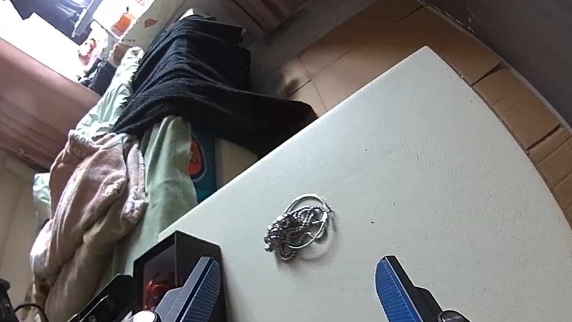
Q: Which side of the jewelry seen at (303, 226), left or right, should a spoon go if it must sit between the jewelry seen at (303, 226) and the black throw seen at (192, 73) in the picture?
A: left
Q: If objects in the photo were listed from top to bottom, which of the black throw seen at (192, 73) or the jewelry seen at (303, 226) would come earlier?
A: the black throw
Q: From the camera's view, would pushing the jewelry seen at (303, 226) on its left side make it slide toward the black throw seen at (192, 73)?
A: no
